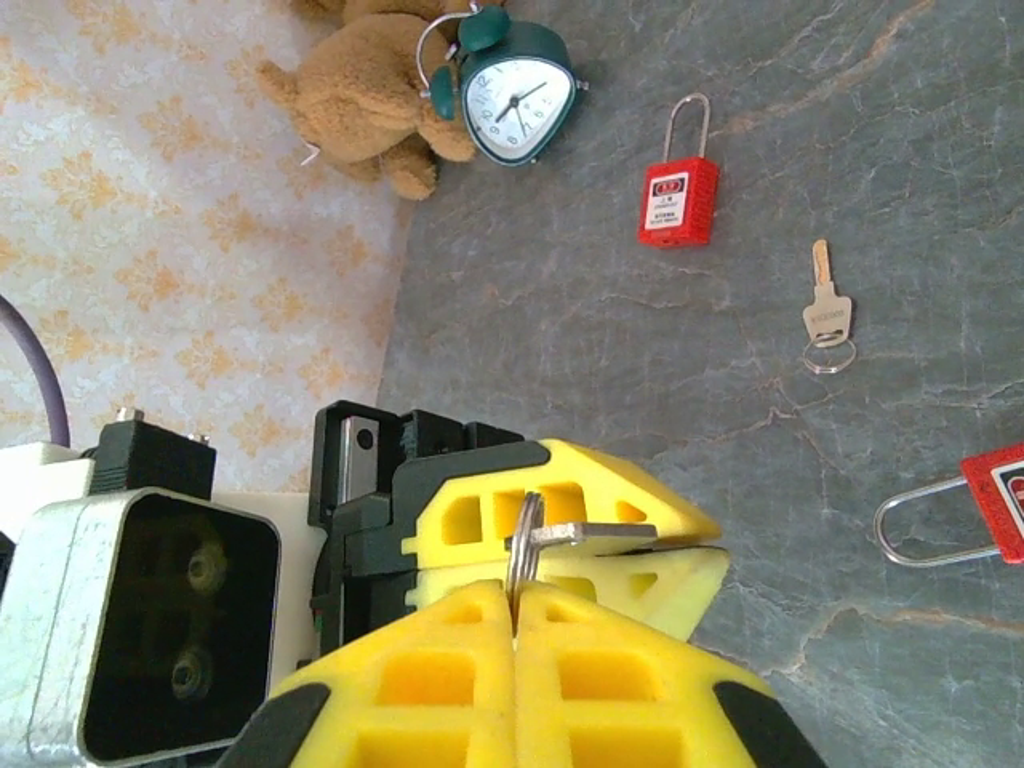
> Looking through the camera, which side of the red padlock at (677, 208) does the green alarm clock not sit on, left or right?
right
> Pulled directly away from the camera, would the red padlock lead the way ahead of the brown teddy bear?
no
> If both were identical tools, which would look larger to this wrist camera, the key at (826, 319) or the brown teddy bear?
the key
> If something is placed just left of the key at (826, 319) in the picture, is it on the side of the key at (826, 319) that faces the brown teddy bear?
yes
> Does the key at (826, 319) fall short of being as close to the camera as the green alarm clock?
no
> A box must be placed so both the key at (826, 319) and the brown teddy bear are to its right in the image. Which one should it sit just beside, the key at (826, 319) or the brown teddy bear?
the brown teddy bear
